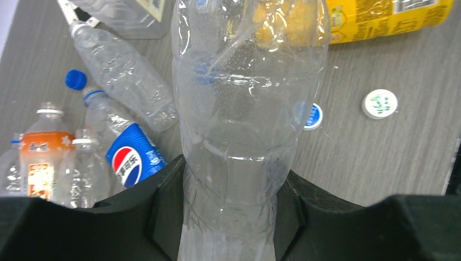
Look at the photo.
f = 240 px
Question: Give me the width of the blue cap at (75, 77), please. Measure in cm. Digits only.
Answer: 3.2

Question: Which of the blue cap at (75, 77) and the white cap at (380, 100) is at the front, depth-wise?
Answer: white cap

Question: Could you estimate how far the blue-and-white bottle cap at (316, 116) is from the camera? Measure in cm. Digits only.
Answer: 25.2

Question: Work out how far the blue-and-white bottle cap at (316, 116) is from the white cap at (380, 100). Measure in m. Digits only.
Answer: 0.065

